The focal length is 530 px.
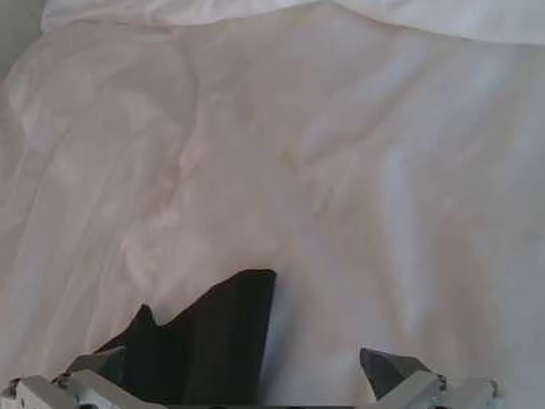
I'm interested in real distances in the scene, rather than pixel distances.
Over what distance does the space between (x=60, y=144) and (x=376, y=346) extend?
560mm

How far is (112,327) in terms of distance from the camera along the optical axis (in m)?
0.391

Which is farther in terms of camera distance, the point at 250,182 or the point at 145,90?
the point at 145,90

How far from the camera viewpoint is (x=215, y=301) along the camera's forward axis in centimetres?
31.0

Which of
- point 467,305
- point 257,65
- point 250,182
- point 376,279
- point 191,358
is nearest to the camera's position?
point 467,305

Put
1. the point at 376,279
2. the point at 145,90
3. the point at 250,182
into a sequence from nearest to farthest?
1. the point at 376,279
2. the point at 250,182
3. the point at 145,90

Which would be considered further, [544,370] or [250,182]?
[250,182]

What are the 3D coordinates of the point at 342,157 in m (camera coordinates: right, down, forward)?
(0.042, -0.028, 0.328)

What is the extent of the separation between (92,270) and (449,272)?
1.047ft

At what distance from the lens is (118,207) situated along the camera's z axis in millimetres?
492

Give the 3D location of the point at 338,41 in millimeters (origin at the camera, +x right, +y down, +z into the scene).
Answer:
(49, -123, 418)

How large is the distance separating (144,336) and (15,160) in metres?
0.559

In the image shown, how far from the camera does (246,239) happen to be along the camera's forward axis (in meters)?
0.331

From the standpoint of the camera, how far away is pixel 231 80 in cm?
46.9

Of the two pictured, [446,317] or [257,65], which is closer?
[446,317]

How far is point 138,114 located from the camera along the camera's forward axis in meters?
0.571

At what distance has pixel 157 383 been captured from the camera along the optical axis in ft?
1.006

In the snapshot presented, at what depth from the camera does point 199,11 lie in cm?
63.3

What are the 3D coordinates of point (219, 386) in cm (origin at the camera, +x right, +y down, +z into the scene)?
(-2.7, 9.4, 26.7)

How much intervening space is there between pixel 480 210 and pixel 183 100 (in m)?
0.346

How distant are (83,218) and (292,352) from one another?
332 mm

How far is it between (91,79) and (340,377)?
636mm

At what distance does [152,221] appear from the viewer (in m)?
0.419
